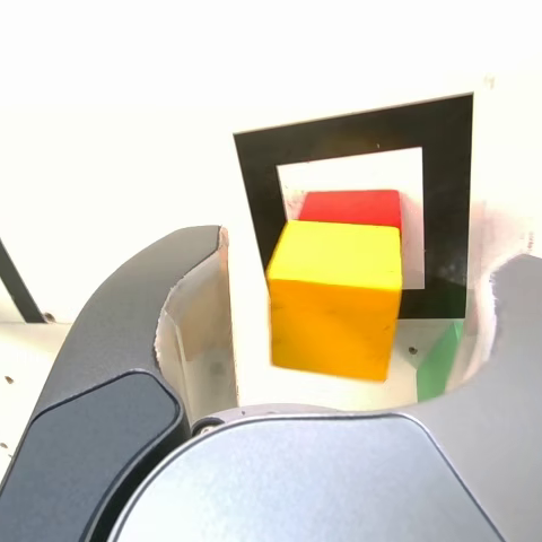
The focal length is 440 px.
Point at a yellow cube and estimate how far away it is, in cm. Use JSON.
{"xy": [334, 273], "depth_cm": 13.8}
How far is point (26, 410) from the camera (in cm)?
39.3
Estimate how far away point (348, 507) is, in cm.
5.0
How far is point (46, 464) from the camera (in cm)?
6.2
